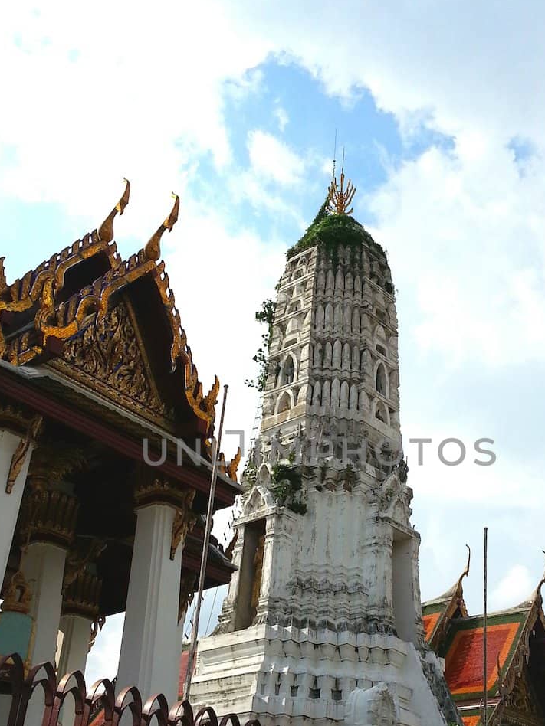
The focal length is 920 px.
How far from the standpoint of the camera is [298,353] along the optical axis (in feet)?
93.4

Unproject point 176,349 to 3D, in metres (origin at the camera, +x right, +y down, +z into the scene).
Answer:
(-0.88, -0.12, 8.63)

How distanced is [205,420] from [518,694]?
21588 mm

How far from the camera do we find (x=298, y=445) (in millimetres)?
25890

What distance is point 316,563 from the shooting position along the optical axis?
24068 millimetres

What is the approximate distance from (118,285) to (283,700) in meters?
15.2

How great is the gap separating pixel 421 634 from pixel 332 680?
3.73 m

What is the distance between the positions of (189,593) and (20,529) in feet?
7.79

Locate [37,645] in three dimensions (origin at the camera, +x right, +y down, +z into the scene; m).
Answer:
(-2.25, 2.71, 8.73)

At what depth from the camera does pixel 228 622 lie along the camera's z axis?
23757 mm

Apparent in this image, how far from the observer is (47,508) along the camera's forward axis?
909 cm

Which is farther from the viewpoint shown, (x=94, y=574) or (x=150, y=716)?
(x=94, y=574)

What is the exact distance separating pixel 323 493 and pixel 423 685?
19.0 ft

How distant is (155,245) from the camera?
8.87m

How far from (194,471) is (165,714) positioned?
4263mm

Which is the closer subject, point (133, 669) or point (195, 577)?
point (133, 669)

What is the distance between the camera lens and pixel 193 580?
10.1 metres

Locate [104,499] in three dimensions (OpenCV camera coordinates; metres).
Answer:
(-1.70, 1.39, 9.36)

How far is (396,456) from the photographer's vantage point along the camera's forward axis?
26.9 m

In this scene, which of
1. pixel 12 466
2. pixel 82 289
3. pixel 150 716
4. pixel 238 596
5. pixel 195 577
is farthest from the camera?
pixel 238 596

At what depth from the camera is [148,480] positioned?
8.32m

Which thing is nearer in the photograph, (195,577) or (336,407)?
(195,577)

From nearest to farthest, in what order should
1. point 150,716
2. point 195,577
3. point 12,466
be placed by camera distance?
point 150,716
point 12,466
point 195,577
